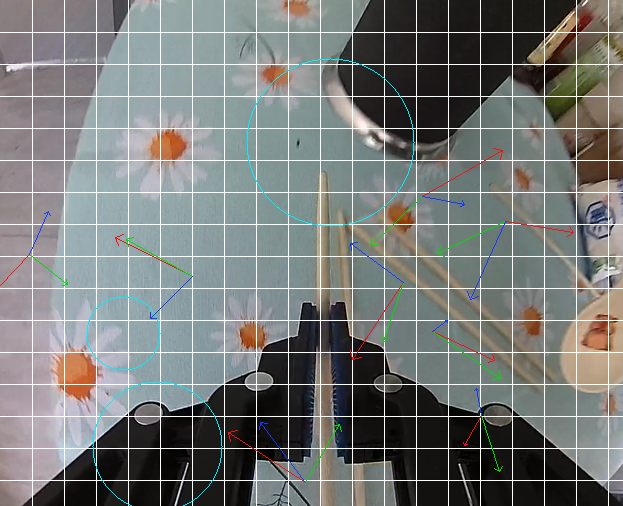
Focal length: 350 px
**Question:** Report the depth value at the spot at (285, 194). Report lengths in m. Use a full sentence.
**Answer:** The distance between the lens and the spot at (285, 194) is 0.198 m.

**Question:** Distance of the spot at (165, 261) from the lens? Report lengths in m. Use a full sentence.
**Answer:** The spot at (165, 261) sits 0.166 m from the camera.

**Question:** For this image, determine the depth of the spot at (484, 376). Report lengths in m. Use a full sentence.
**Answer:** From where the picture was taken, the spot at (484, 376) is about 0.197 m away.

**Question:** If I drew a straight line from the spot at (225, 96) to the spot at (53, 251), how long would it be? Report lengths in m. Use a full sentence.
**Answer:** The 3D distance between the spot at (225, 96) and the spot at (53, 251) comes to 1.040 m.

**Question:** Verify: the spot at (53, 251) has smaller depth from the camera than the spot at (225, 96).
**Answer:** No

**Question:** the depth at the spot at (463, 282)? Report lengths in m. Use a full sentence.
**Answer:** The depth of the spot at (463, 282) is 0.216 m.

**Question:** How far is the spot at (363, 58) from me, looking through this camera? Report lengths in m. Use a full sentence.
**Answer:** The distance between the lens and the spot at (363, 58) is 0.201 m.

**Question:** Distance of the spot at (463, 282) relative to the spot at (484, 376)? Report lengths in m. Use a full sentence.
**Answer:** The 3D distance between the spot at (484, 376) and the spot at (463, 282) comes to 0.064 m.

